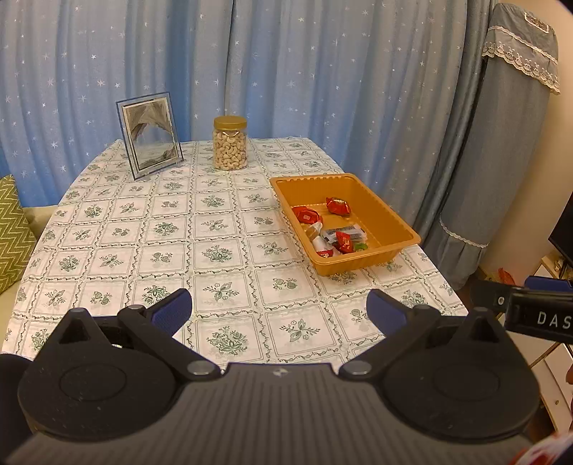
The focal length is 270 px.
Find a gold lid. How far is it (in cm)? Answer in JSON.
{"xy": [230, 123], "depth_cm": 67.0}
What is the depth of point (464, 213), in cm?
116.2
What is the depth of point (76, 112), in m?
0.742
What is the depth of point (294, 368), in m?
0.060
